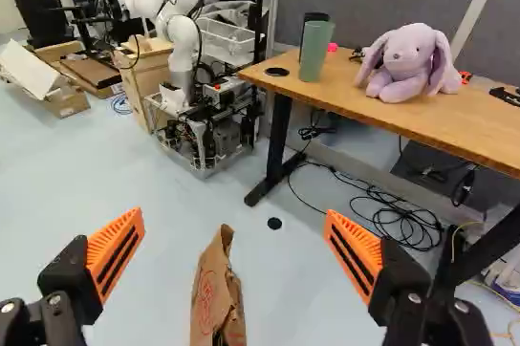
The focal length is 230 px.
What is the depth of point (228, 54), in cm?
121.5
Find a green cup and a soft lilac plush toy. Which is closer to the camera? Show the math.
Green cup: pixel (318, 31), depth ≈ 67.4 cm
Soft lilac plush toy: pixel (418, 65), depth ≈ 58.5 cm
Comparison: 58.5 < 67.4
Answer: soft lilac plush toy
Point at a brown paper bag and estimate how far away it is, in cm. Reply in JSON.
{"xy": [216, 304], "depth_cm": 63.6}
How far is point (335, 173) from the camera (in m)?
1.441
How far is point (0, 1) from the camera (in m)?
4.160
